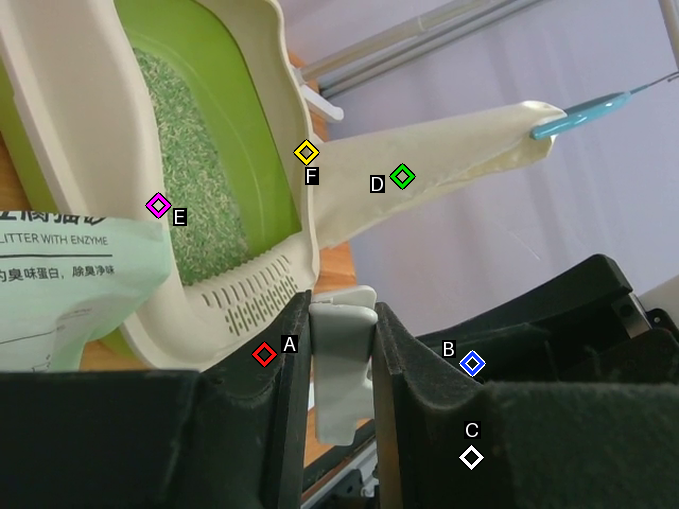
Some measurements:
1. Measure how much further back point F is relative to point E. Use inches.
7.7in.
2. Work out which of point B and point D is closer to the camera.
Point B.
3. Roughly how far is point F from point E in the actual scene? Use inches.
9.0in.
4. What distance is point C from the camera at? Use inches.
1.7in.
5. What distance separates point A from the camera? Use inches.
3.6in.
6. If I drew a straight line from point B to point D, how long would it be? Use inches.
12.0in.
